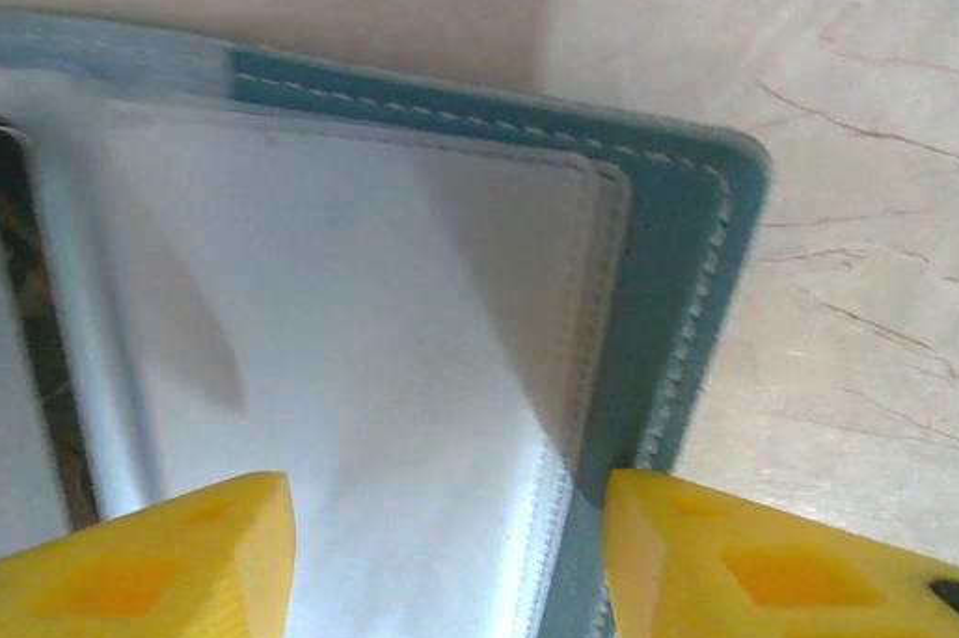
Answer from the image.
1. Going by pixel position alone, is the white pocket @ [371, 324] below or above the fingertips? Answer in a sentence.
In the camera image, the white pocket @ [371, 324] is above the fingertips.
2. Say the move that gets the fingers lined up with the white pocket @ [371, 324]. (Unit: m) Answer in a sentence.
Slide 0.010 m left and 0.017 m up.
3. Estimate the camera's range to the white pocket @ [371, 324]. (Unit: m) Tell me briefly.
0.100 m or so.
